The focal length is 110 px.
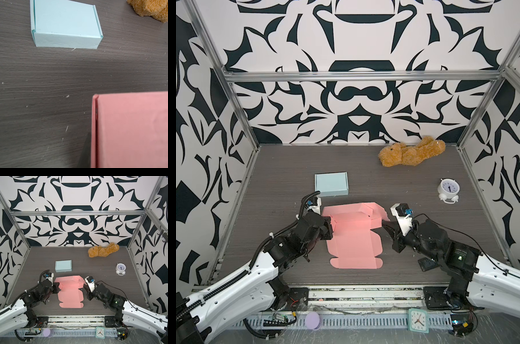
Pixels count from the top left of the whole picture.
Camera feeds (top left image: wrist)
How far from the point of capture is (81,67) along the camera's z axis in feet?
0.863

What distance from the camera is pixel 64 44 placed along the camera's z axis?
0.257 m

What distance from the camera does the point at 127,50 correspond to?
1.057 ft

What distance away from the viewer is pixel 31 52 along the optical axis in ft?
0.802

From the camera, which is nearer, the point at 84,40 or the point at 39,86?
the point at 39,86

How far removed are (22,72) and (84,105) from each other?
136mm

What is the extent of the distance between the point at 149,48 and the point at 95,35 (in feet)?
0.745

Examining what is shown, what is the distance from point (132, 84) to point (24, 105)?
251mm

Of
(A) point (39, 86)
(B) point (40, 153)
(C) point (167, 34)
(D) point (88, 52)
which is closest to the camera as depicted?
(B) point (40, 153)

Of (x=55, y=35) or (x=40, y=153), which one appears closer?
(x=40, y=153)

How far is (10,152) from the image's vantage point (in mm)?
187

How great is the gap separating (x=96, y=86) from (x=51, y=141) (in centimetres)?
13.4

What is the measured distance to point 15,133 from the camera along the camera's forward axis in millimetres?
195

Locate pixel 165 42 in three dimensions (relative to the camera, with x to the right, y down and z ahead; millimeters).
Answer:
(327, -155, 392)

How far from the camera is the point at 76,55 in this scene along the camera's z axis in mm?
270

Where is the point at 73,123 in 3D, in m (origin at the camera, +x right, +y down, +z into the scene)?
(-0.019, 0.072, 0.219)

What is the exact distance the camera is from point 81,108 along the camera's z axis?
0.763 feet
